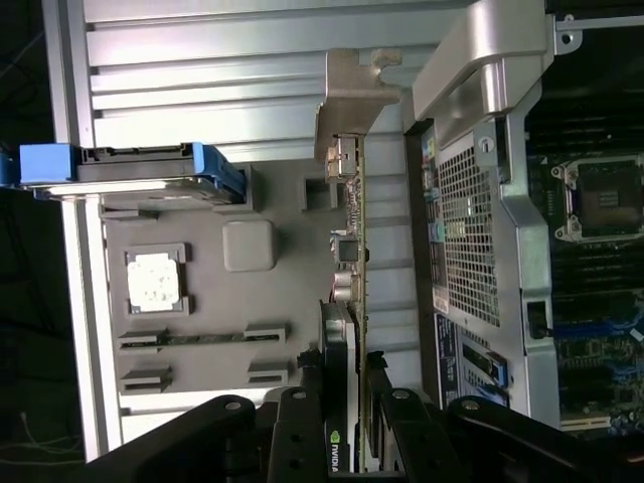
> Find the distance between the spot at pixel (101, 227) and the camera. I need it in centimeters.
Roughly 36.5cm from the viewpoint.
> Find the distance between the gpu at (349, 253) and the camera. I need it in centimeters.
Roughly 15.2cm from the viewpoint.
> Find the distance between the spot at pixel (389, 354) and the camera. I need it in centimeters.
Roughly 37.2cm from the viewpoint.
> Find the distance between the spot at pixel (341, 328) and the camera. I need it in centimeters.
Roughly 14.4cm from the viewpoint.
> Find the distance between the spot at pixel (598, 213) and the camera. I need it in centimeters.
Roughly 35.3cm from the viewpoint.
> Find the distance between the spot at pixel (532, 176) and the camera. I need it in centimeters.
Roughly 35.1cm from the viewpoint.
